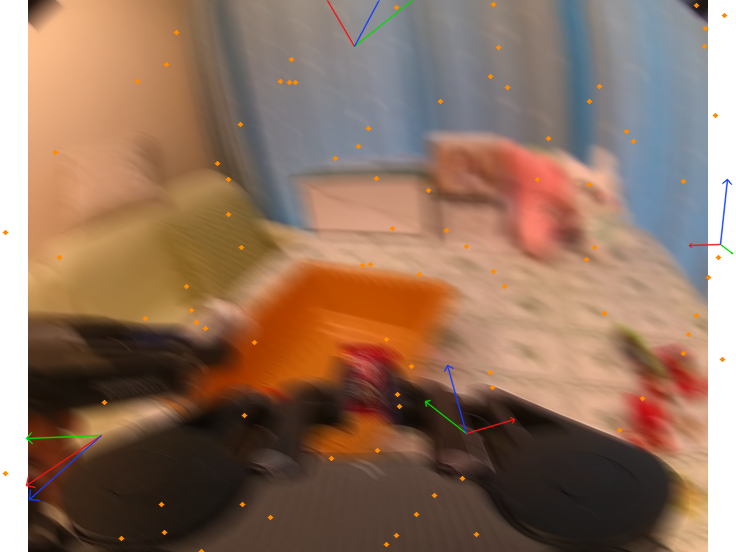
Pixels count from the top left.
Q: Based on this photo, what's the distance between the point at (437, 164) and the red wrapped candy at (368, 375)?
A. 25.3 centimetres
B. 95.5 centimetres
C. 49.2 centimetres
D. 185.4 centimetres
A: C. 49.2 centimetres
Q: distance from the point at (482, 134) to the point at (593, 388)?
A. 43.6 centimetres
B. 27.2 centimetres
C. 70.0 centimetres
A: C. 70.0 centimetres
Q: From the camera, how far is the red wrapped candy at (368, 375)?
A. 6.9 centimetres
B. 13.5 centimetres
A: B. 13.5 centimetres
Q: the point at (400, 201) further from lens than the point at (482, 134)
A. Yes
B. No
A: B. No
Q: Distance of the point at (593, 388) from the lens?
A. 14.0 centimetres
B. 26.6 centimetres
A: B. 26.6 centimetres
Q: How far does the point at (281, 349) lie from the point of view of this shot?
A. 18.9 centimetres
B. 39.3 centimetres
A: B. 39.3 centimetres
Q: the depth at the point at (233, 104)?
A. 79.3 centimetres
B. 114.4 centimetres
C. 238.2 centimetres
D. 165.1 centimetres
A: B. 114.4 centimetres
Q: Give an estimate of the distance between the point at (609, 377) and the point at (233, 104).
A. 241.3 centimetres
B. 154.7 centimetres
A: B. 154.7 centimetres
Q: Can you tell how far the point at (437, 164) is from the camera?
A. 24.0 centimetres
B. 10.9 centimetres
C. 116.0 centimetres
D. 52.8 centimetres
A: D. 52.8 centimetres
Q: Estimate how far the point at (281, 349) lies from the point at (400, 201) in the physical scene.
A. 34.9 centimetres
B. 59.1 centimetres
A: A. 34.9 centimetres
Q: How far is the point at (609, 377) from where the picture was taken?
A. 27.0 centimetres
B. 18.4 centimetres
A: A. 27.0 centimetres
